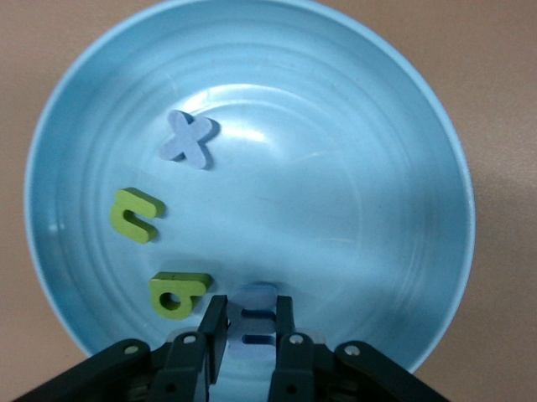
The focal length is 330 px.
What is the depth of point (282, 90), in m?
0.148
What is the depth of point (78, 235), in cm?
16.8
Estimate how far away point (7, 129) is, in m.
0.174
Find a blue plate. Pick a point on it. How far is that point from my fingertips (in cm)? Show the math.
Where the fingertips would meet: pixel (250, 327), depth ≈ 16.4 cm
Blue plate: pixel (332, 197), depth ≈ 15.6 cm
Ahead = object depth - fingertip depth = 15.6 - 16.4 = -0.8 cm
Right of the fingertips ≈ 4.0 cm
Down from the fingertips ≈ -6.6 cm
Straight-line distance = √(ahead² + right² + down²) = √((-0.8)² + 4.0² + (-6.6)²) = 7.8 cm
